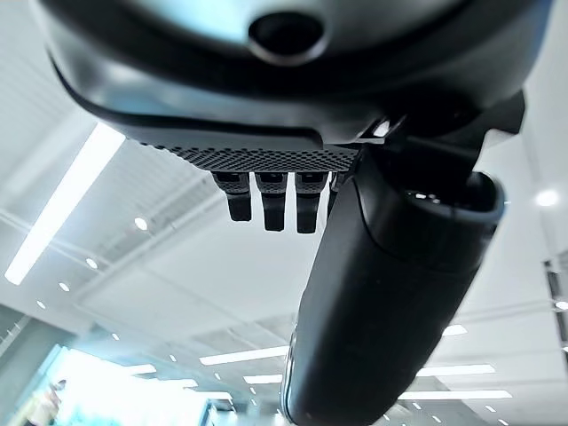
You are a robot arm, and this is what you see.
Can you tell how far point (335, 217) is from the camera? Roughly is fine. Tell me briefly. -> In this image, the depth of point (335, 217) is roughly 3 in.
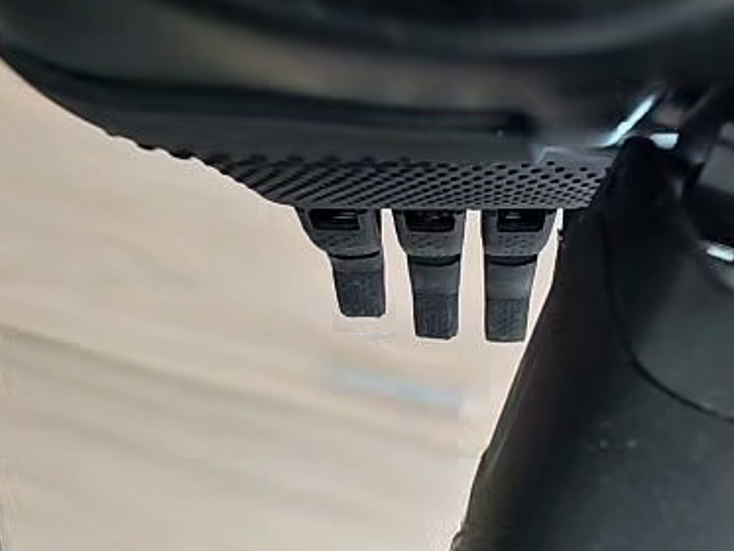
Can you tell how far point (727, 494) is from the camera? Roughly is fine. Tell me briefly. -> In this image, the depth of point (727, 494) is roughly 2 in.
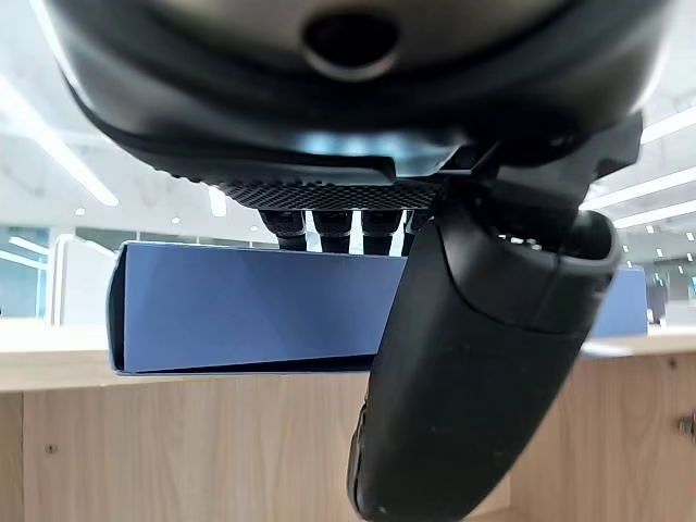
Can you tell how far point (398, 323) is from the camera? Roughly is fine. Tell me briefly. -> In this image, the depth of point (398, 323) is roughly 3 in.
